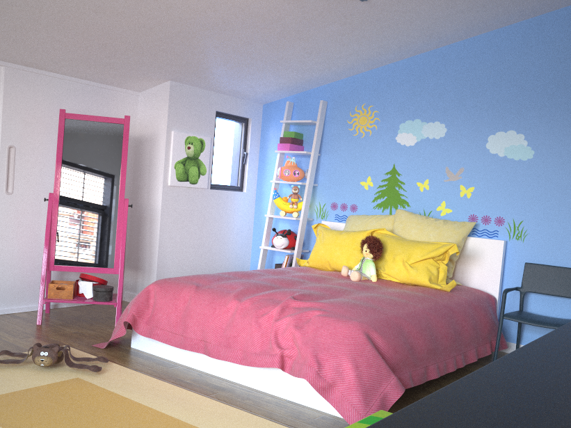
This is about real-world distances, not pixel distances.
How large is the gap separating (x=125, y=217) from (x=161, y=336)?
3.94ft

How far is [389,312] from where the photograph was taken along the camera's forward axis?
3283 millimetres

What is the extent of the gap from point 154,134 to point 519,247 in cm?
294

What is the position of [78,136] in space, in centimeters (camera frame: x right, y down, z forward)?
(-147, -55, 432)

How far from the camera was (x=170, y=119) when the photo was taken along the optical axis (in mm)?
4951

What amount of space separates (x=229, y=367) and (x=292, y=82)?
112 inches

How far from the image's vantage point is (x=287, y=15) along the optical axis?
396 cm

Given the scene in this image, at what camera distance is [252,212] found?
590 cm

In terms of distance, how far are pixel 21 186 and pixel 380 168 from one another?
110 inches

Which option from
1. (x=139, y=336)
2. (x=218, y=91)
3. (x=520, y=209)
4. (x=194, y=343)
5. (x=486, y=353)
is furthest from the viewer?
(x=218, y=91)

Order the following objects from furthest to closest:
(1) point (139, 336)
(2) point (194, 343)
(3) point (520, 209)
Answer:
(3) point (520, 209) → (1) point (139, 336) → (2) point (194, 343)

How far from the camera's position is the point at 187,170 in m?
5.13

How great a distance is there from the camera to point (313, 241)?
552cm

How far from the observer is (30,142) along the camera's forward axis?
4.37 meters

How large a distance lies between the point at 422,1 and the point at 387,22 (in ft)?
1.07

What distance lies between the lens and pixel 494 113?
4.62 meters

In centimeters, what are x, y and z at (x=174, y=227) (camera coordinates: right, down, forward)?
(-93, 11, 508)

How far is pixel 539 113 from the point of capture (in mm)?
4439

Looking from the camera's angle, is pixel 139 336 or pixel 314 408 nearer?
pixel 314 408

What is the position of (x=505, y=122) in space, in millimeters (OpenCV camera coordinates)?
(1597, -662, 4575)

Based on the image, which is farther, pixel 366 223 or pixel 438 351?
pixel 366 223

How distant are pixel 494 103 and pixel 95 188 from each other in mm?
2967

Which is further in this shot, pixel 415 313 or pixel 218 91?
pixel 218 91
